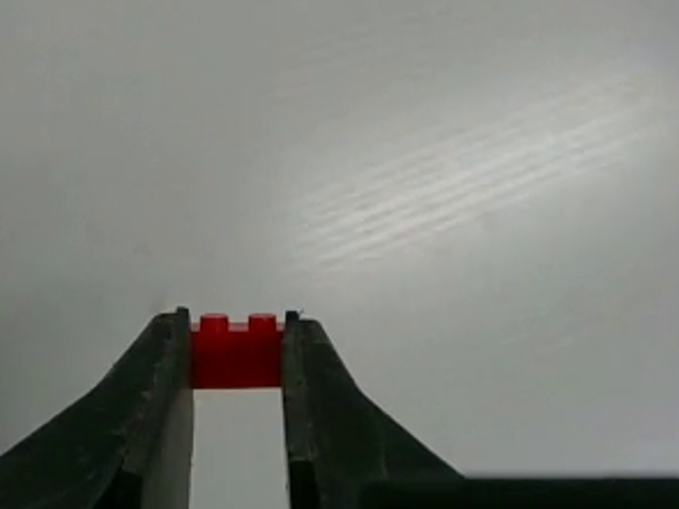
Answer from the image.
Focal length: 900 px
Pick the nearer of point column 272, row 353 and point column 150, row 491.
Closer: point column 150, row 491

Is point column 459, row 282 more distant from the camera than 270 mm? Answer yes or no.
yes

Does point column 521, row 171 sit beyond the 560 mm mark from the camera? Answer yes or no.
no

